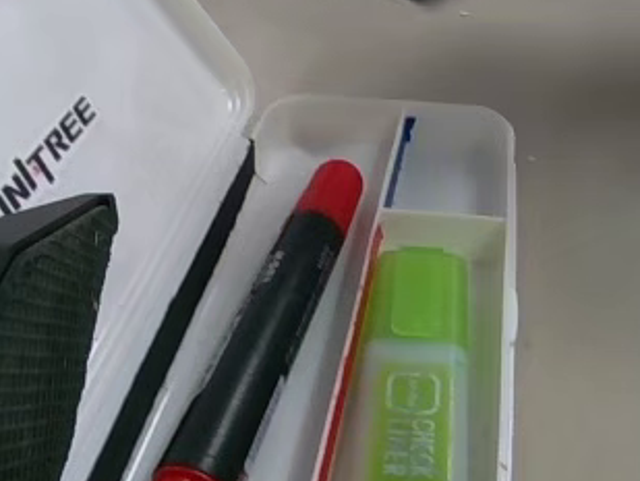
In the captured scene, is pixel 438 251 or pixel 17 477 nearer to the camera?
pixel 17 477

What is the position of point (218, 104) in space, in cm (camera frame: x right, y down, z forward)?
(-3.3, -4.4, 26.2)

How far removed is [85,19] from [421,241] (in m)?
0.111

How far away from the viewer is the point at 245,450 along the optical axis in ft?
0.593

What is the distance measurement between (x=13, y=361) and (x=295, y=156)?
21.4 cm

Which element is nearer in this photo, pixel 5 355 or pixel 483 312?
pixel 5 355

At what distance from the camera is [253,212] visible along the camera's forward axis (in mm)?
258

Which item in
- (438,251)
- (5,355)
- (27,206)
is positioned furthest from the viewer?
(438,251)

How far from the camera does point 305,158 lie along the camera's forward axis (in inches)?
11.11

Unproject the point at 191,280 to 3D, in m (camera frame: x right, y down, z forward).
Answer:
(-0.035, 0.011, 0.225)

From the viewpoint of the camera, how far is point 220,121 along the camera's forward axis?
0.260 metres

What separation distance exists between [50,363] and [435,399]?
123 mm

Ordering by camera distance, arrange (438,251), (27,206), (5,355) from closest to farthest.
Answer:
(5,355) < (27,206) < (438,251)

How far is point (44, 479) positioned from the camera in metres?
0.082

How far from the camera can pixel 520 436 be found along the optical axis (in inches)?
7.75

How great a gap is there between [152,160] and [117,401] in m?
0.067

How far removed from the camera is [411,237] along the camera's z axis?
235 millimetres

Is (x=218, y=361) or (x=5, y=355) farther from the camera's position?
(x=218, y=361)

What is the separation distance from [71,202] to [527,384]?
0.469ft

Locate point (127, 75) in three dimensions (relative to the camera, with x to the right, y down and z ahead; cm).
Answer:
(-5.4, -4.6, 22.7)

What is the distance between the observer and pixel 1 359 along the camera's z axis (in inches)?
2.83

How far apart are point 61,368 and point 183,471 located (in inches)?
3.59

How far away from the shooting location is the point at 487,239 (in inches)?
9.09
